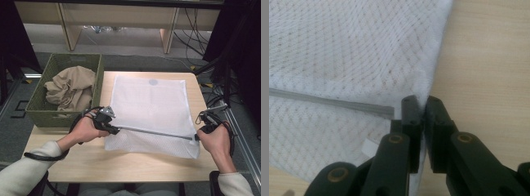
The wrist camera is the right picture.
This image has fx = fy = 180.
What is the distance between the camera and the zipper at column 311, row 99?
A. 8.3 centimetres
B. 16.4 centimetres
B
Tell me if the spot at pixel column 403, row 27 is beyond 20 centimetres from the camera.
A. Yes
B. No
B
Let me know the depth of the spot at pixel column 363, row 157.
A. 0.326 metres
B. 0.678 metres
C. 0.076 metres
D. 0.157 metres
D
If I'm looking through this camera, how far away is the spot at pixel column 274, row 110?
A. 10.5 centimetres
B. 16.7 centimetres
B
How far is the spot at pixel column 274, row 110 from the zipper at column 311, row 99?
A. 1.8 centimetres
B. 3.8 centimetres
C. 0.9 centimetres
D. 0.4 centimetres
B
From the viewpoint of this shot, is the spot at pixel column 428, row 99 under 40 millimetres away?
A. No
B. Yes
A
